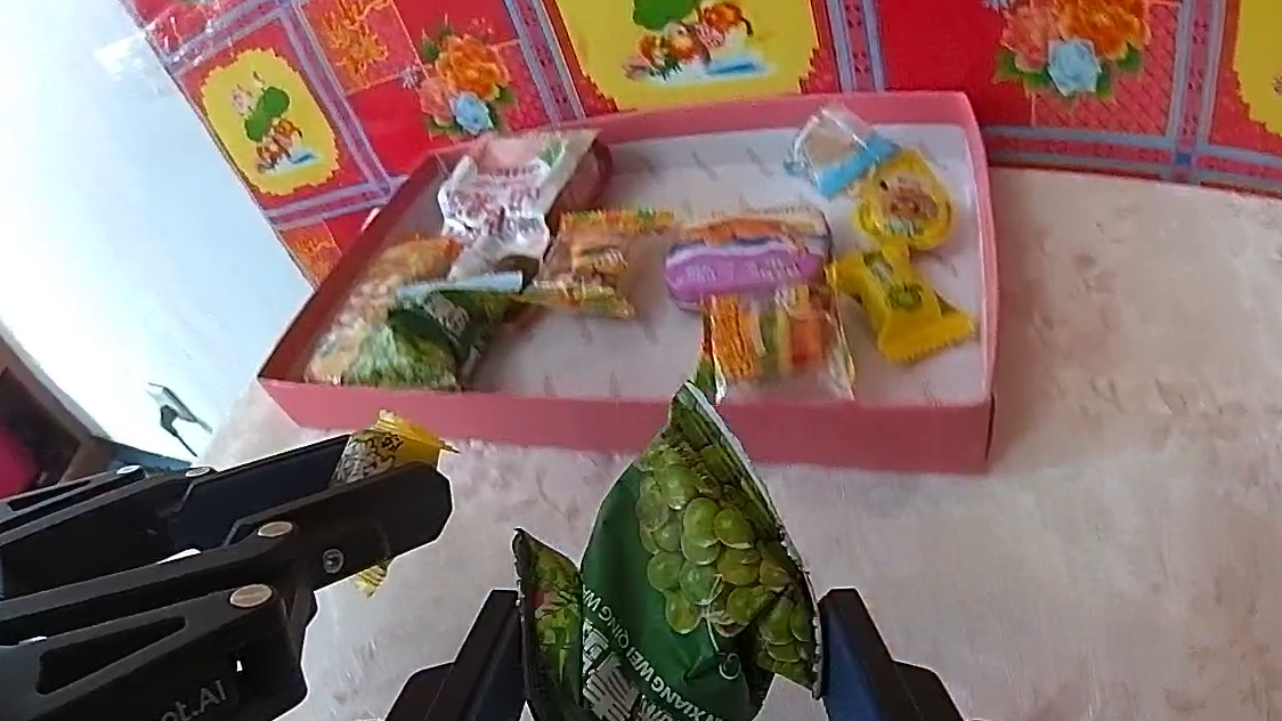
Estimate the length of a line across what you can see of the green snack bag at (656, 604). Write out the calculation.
Real size: about 4.9 cm
Endpoints: (526, 698), (776, 519)
Size in pixels = sqrt((776 - 526)^2 + (698 - 519)^2) = 307 px
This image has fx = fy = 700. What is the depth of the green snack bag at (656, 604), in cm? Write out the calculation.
Distance from the camera = focal length * real size / size in pixels = 700 * 4.9 / 307 = 11.2 cm
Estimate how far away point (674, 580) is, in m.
0.107
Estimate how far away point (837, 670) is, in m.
0.099
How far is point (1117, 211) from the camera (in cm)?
23.3
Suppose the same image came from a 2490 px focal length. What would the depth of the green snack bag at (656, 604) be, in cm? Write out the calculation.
Distance from the camera = focal length * real size / size in pixels = 2490 * 4.9 / 307 = 39.7 cm
